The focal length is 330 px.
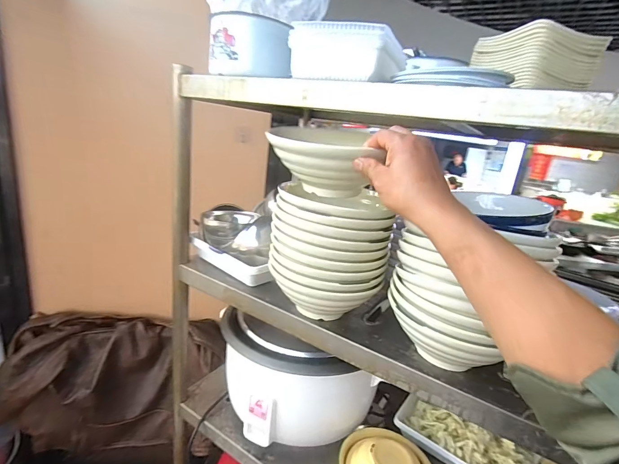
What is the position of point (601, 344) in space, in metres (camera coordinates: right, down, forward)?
(0.213, 0.082, 0.243)

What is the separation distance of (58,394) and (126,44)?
1.205 meters

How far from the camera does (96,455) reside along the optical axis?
1278mm

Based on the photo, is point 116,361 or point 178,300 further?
point 116,361

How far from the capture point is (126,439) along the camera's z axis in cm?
120.8

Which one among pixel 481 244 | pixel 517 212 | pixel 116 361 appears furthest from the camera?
pixel 116 361

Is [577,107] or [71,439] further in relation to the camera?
[71,439]

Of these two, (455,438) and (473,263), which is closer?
(473,263)

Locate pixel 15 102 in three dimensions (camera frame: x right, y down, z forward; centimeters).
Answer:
(-86.8, -38.4, 98.5)

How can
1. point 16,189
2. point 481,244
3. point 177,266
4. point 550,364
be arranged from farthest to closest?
1. point 16,189
2. point 177,266
3. point 481,244
4. point 550,364

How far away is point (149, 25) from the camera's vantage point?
3.763 feet

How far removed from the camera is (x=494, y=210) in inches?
20.82

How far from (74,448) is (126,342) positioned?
0.436 meters

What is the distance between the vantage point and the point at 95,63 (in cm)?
110.5

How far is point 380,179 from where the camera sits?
1.241 ft

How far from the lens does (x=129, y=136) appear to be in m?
1.294

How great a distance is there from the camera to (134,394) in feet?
3.886

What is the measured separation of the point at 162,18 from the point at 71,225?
0.807m

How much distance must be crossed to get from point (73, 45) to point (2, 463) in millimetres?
1518

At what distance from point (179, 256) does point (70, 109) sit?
2.506 feet

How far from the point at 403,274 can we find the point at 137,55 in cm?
121.9

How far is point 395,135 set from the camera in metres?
0.372

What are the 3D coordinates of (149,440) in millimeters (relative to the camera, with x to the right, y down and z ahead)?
(-581, 757, 1210)
